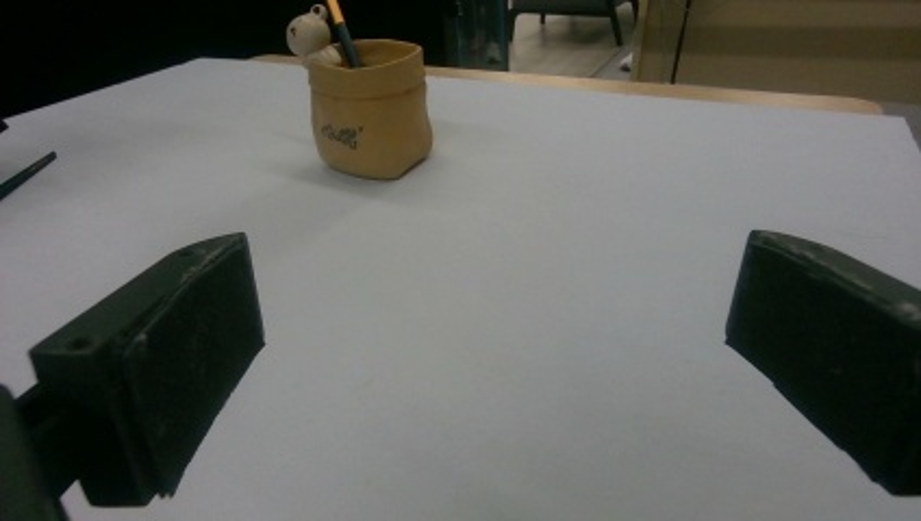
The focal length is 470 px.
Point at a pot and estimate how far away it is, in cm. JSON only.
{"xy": [370, 107], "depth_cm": 29.8}
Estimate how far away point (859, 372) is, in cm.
6.7
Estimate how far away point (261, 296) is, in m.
0.24
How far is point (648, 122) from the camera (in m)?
0.38
